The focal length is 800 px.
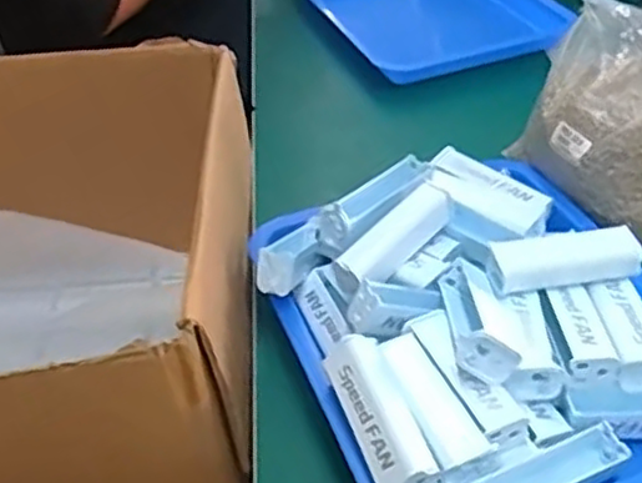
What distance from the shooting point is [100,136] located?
817 mm

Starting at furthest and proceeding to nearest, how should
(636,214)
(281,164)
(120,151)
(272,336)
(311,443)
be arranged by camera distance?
1. (281,164)
2. (120,151)
3. (636,214)
4. (272,336)
5. (311,443)

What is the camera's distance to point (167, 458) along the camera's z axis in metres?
0.55

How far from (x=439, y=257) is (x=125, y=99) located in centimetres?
37.6

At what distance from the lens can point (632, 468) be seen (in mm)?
464

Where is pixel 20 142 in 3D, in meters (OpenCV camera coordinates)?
(-0.307, -0.101, 0.828)

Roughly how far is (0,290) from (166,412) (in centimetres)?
44.0

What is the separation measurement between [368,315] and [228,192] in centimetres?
16.6

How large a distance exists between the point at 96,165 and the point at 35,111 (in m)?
0.08

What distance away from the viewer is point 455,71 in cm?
91.4

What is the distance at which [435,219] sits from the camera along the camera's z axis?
58.5 centimetres

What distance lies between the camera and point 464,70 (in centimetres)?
91.4

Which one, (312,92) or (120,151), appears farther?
(312,92)

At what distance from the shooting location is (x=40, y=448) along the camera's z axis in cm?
51.9

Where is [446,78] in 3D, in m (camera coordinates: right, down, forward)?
(0.145, -0.188, 0.911)

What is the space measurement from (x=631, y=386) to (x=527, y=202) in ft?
0.60

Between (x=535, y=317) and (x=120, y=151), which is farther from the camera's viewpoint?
(x=120, y=151)

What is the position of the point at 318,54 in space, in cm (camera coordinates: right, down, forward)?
(-0.3, -23.1, 98.4)

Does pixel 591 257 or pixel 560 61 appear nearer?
pixel 591 257

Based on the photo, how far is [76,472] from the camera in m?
0.55

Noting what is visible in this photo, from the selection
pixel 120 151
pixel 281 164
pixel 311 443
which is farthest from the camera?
pixel 281 164

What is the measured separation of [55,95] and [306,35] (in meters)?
0.37

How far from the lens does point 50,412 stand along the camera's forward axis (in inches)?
19.11
